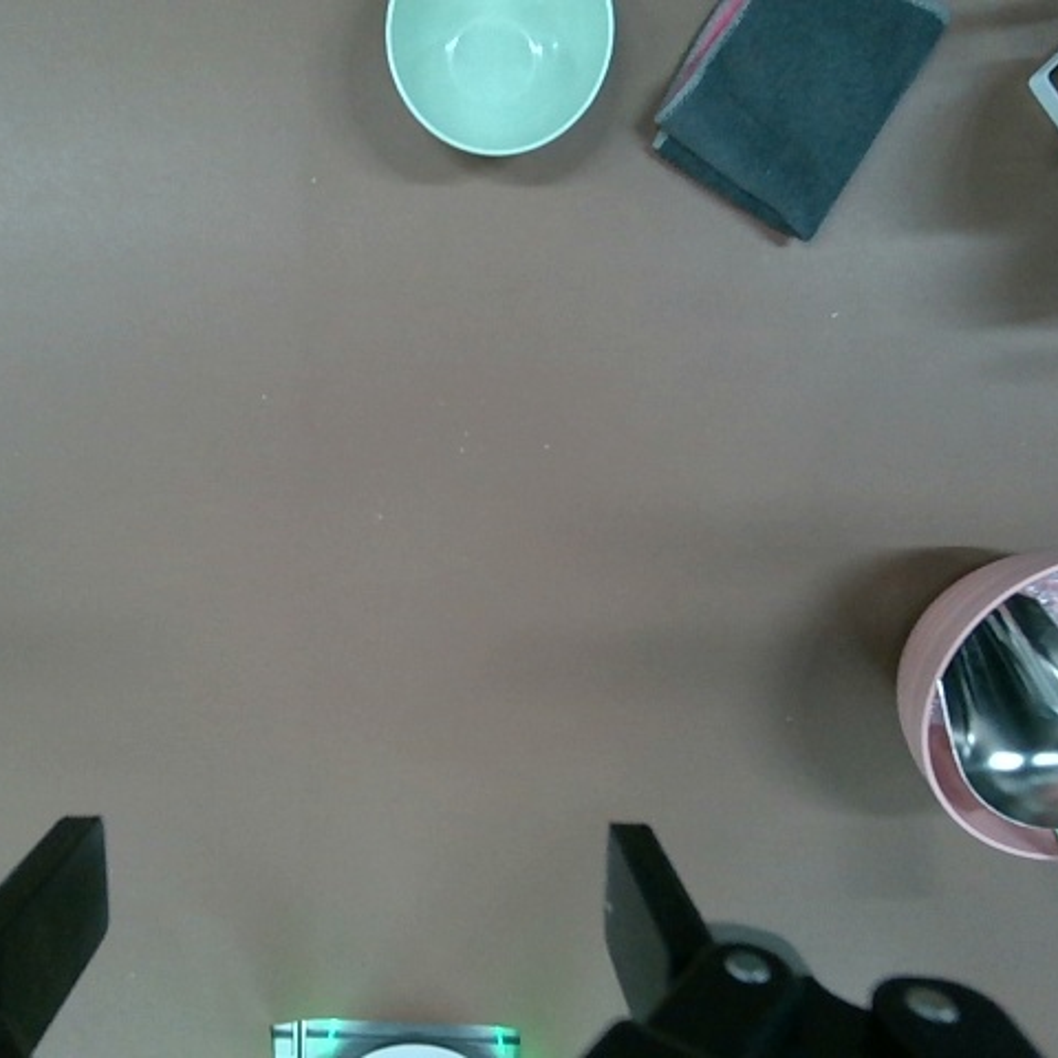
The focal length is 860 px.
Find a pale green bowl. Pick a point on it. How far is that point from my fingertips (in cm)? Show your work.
Where the fingertips would meet: at (363, 843), depth ≈ 16.4 cm
Pale green bowl: at (494, 76), depth ≈ 48.7 cm
Forward = object depth - fingertip depth = 48.7 - 16.4 = 32.3 cm
Right of the fingertips ≈ 5.4 cm
Down from the fingertips ≈ -32.2 cm
Total distance = √(forward² + right² + down²) = √(32.3² + 5.4² + (-32.2)²) = 45.9 cm
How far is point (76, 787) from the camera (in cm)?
61.9
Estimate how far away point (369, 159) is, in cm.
51.0
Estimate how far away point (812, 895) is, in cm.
63.2
